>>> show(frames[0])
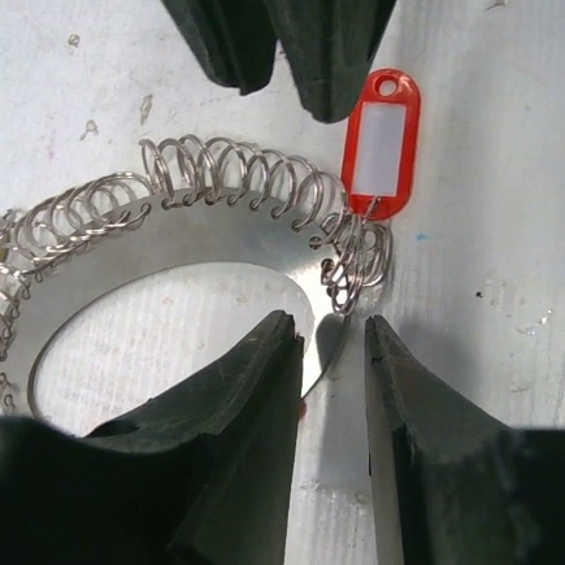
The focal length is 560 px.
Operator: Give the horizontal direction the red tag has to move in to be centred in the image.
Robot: left
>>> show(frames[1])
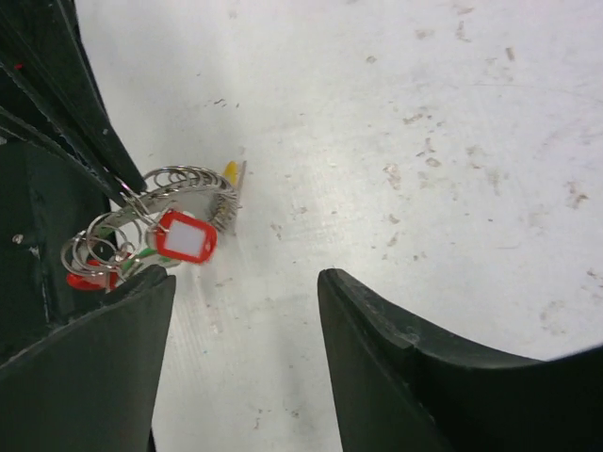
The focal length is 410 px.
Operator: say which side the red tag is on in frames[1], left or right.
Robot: left
